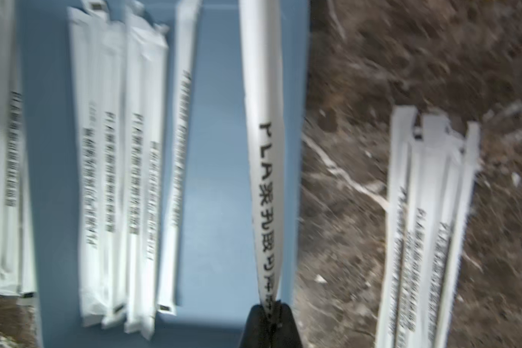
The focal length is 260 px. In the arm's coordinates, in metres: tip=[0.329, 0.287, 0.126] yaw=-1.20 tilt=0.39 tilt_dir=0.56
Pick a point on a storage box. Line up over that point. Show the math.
Storage box: at (217, 155)
Spot straight below the gripper: (278, 224)
Offset right in the picture ≈ -0.049 m
Offset up in the picture ≈ 0.050 m
Picture right, in the arm's axes = (cos(yaw), sin(yaw)) = (cos(-1.20), sin(-1.20)) = (0.362, -0.932)
Picture up, in the arm's axes = (-sin(yaw), cos(yaw)) = (0.932, 0.362)
Move = offset right × picture right + offset up × picture up = -0.049 × (0.362, -0.932) + 0.050 × (0.932, 0.362) = (0.029, 0.064) m
Target = tip + move = (0.329, 0.287) + (0.029, 0.064) = (0.358, 0.351) m
Length of the move = √(0.029² + 0.064²) = 0.070 m
Lined up before moving (within 0.02 m)? 0.070 ≥ 0.02, so no
